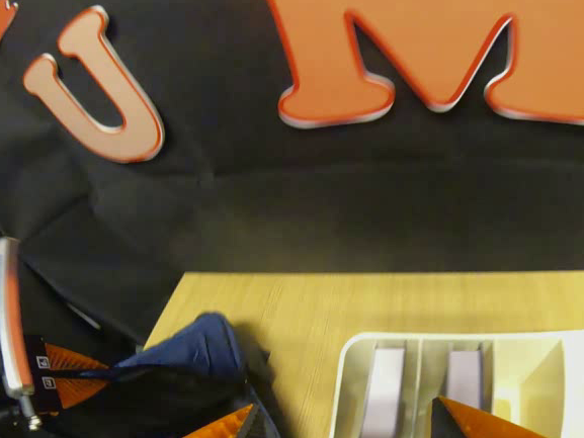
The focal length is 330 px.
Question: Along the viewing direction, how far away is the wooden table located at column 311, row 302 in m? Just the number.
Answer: 0.622

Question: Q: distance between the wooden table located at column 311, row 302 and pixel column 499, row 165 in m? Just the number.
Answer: 0.448

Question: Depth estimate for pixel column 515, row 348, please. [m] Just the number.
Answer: 0.275

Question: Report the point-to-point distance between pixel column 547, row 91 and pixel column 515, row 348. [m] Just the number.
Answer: 0.325

